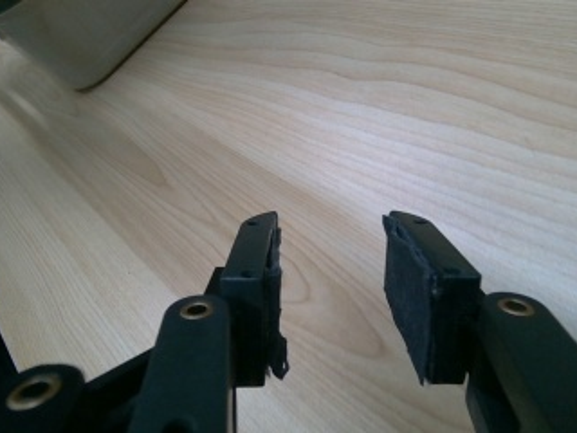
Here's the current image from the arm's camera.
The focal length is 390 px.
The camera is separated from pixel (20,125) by 346 millimeters.
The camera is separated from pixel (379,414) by 129 millimeters.
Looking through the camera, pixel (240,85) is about 251 millimeters away.
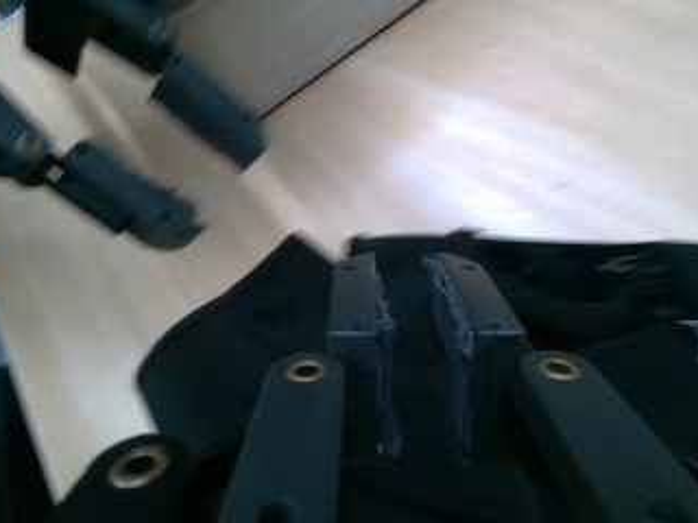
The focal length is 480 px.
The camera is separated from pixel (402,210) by 210 millimeters.
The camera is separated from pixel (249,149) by 168 millimeters.
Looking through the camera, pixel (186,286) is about 219 millimeters away.
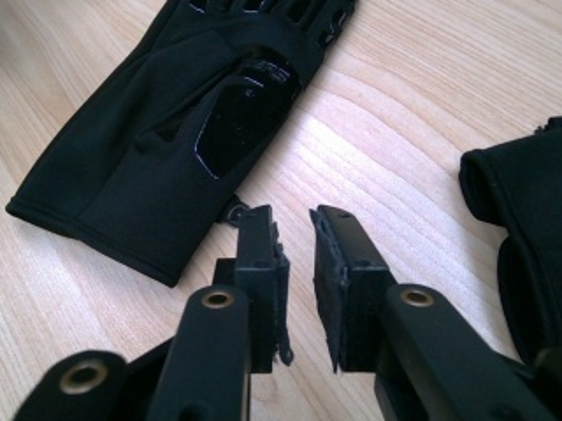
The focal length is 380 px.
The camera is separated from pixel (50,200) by 161 millimeters.
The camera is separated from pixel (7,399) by 141 millimeters.
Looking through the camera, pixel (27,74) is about 216 millimeters away.
